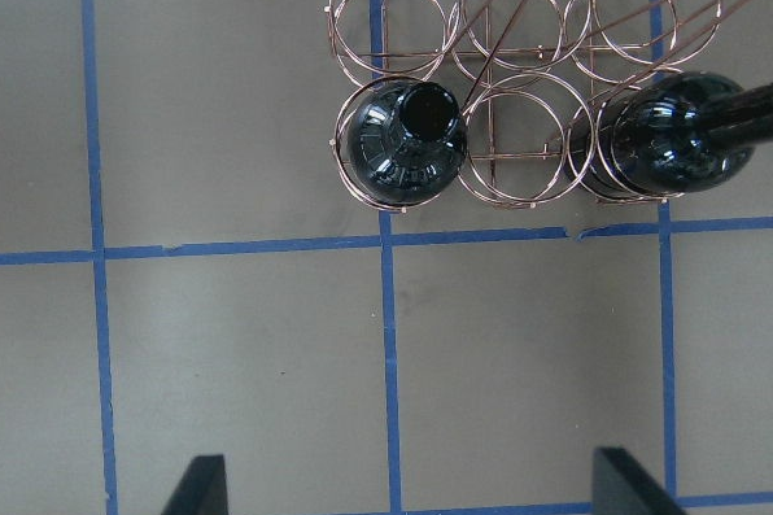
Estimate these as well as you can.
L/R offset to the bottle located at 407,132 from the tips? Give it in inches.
right by 0.3 in

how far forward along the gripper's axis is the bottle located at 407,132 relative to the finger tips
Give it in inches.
4.1 in

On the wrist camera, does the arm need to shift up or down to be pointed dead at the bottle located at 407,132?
up

